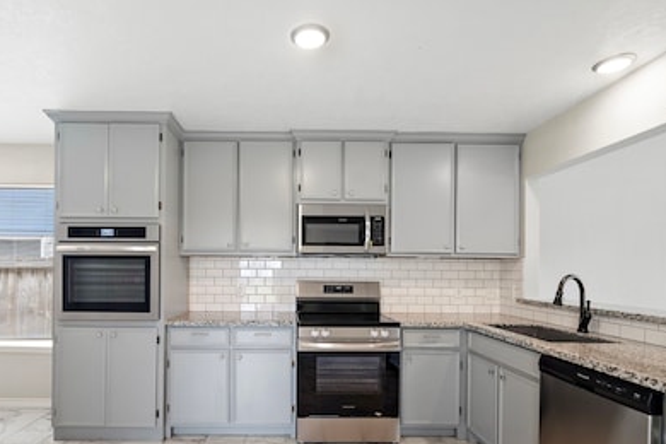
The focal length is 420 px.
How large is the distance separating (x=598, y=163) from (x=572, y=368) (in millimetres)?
2281

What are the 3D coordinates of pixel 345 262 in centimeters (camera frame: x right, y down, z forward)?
(9, 41, 401)

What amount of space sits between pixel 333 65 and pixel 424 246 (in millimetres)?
1853

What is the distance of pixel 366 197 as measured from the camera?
3749 millimetres

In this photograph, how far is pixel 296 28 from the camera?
2.18 m

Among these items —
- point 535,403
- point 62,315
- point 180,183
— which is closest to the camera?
point 535,403

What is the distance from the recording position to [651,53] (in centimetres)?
250

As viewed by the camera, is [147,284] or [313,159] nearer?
[147,284]

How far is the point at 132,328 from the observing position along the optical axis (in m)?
3.08

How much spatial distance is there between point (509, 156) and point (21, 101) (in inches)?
156

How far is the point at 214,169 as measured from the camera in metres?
3.67

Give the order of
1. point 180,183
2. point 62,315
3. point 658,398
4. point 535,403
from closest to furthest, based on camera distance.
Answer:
1. point 658,398
2. point 535,403
3. point 62,315
4. point 180,183

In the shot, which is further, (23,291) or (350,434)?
(23,291)

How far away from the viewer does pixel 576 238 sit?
3.79 metres

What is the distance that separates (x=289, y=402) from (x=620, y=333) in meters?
2.32

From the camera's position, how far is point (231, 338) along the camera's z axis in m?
3.25

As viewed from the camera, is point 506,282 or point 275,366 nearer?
point 275,366

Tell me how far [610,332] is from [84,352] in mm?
3723

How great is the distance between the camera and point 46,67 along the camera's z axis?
8.15ft

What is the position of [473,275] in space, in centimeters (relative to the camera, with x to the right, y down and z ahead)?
(132, 55, 415)

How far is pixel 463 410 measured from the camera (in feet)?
11.0

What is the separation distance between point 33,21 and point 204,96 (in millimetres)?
1092

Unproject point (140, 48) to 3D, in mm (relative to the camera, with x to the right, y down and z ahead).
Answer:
(-1068, -933, 2323)
